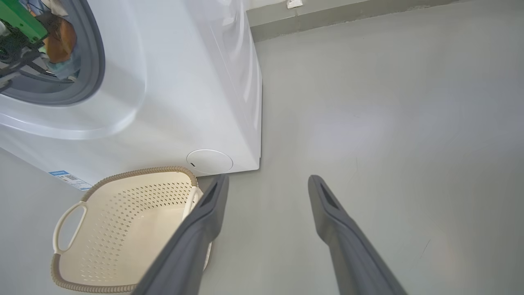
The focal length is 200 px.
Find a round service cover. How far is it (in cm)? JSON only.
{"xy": [209, 161], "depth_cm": 47.6}
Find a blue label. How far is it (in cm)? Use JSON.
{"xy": [67, 178], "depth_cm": 54.5}
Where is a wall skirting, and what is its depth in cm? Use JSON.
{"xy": [327, 17], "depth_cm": 87.1}
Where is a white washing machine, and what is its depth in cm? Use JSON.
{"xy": [184, 82], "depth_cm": 30.4}
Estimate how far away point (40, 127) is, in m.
0.396
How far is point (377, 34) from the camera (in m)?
0.776
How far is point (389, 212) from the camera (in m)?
0.394
